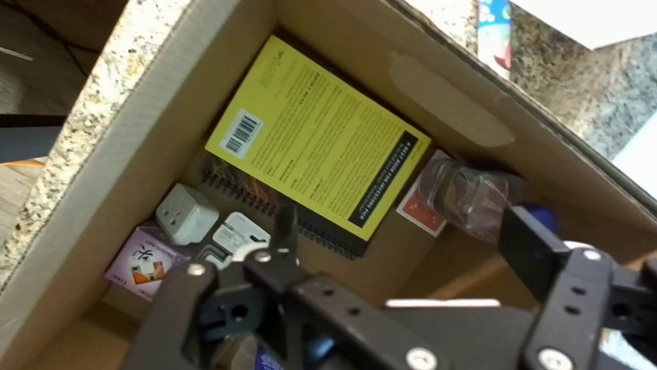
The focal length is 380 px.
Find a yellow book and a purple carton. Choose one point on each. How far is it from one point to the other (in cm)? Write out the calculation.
Yellow book: at (304, 132), depth ~ 40.5 cm
Purple carton: at (147, 257), depth ~ 38.3 cm
Offset across the image ~ 20.5 cm
Depth offset = 40.5 - 38.3 = 2.2 cm
Distance = sqrt(offset across the image**2 + depth offset**2) = sqrt(20.5**2 + 2.2**2) = 20.6 cm
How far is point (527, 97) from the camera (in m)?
0.208
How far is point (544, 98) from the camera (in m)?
0.470
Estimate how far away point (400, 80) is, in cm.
26.1
